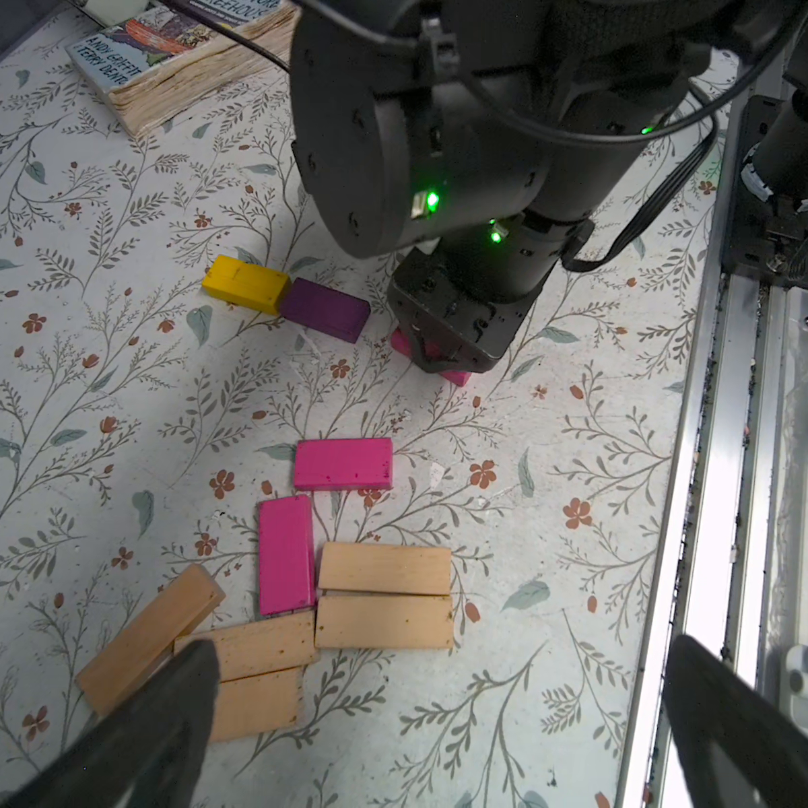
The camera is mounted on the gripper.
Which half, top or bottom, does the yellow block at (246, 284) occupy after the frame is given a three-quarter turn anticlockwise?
top
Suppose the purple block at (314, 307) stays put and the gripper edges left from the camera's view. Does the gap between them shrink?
yes
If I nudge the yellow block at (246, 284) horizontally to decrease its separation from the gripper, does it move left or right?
right
